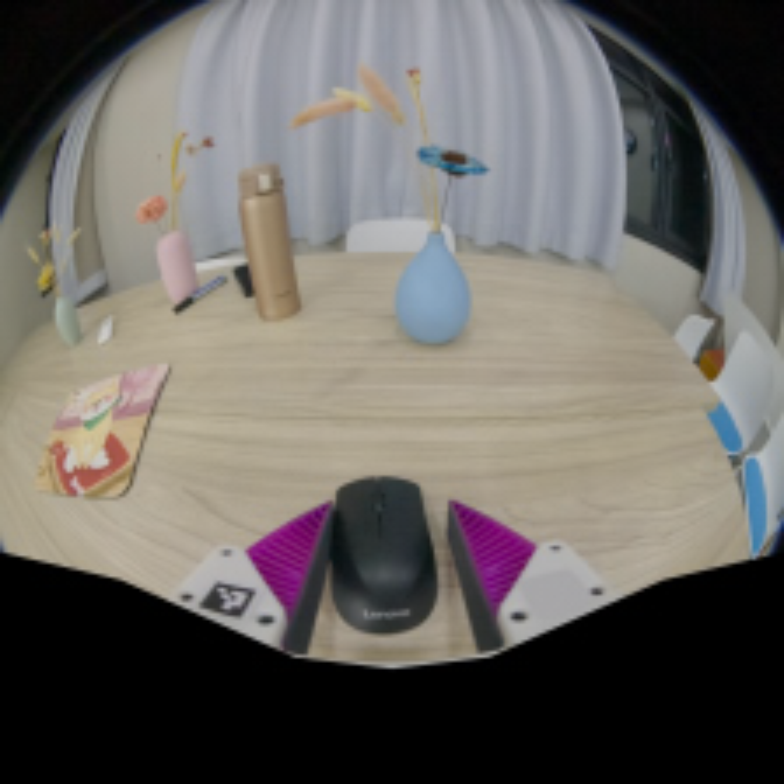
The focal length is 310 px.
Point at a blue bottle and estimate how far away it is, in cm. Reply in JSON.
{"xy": [435, 295], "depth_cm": 29.8}
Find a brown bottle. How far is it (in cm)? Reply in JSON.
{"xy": [264, 201], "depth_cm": 29.0}
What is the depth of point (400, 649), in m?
0.13
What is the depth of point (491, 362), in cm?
33.0
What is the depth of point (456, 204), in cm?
90.1
